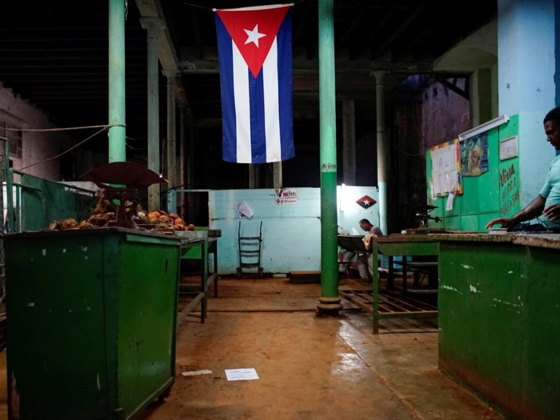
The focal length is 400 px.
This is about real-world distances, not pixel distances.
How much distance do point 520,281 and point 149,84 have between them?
7.47 metres

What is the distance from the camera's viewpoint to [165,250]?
8.61 ft

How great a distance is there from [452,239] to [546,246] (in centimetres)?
102

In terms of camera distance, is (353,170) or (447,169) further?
(353,170)

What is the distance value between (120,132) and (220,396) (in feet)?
12.0

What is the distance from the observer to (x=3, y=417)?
99.2 inches

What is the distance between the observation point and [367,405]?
2.73 meters

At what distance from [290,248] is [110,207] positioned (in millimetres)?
7246

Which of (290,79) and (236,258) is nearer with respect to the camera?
(290,79)

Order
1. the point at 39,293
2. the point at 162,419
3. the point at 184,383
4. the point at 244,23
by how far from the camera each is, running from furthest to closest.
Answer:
1. the point at 244,23
2. the point at 184,383
3. the point at 162,419
4. the point at 39,293

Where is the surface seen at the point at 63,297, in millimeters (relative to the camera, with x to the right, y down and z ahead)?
(-1104, 446, 2017)

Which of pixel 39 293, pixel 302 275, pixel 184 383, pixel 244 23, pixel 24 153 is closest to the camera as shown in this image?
pixel 39 293

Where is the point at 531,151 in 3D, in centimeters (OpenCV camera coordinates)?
(324, -75, 531)

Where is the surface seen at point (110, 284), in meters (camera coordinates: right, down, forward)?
(-0.85, 0.37, 1.99)

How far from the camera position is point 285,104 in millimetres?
5467

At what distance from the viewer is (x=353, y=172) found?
1335 cm

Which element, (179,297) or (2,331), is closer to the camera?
(2,331)

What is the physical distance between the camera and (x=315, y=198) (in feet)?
34.3

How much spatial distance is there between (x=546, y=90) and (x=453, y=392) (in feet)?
14.4

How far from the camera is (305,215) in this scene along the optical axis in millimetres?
10443

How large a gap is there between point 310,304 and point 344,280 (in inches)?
117

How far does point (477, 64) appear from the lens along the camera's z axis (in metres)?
9.77

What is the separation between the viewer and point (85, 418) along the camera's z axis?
6.51ft
